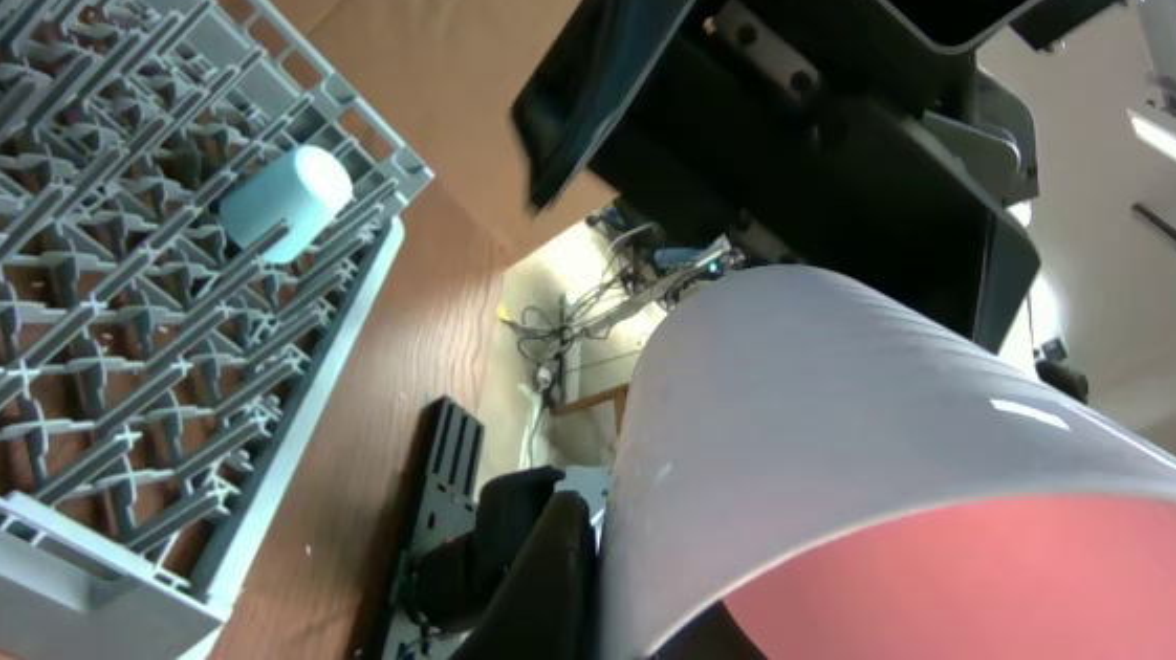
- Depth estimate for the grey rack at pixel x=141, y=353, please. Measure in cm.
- About 45.2 cm from the camera.
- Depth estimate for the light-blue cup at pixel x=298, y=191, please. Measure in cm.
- About 52.8 cm from the camera.
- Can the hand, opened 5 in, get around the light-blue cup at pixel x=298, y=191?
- Yes.
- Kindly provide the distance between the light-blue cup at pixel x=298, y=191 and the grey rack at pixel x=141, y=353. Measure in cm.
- About 15.8 cm apart.
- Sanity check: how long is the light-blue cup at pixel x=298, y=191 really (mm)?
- 102 mm.
